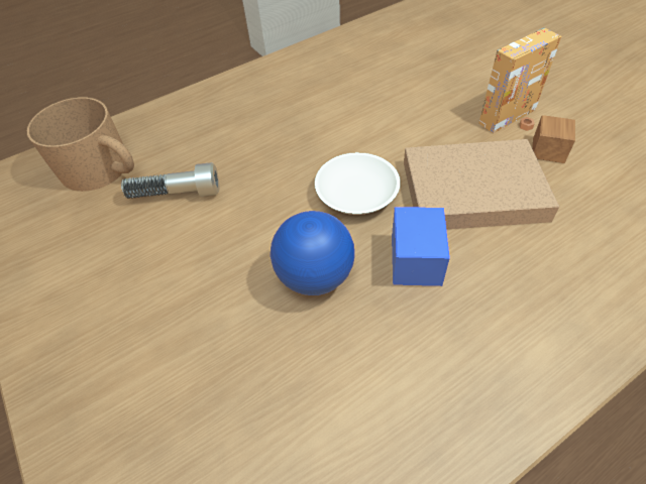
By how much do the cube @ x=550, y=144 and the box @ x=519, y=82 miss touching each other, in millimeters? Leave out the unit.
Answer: 30
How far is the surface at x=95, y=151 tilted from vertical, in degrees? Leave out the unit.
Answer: 1
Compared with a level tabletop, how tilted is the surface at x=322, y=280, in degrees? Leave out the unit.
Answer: 79
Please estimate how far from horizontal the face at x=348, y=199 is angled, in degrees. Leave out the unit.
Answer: 0
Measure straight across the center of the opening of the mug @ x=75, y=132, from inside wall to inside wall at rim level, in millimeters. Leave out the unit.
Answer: 70
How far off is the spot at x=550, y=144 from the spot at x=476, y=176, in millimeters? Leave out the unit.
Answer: 87
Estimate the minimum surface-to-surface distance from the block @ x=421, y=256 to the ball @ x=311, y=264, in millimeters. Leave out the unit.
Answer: 31
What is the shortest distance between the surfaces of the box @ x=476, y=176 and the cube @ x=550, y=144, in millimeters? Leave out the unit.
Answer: 7
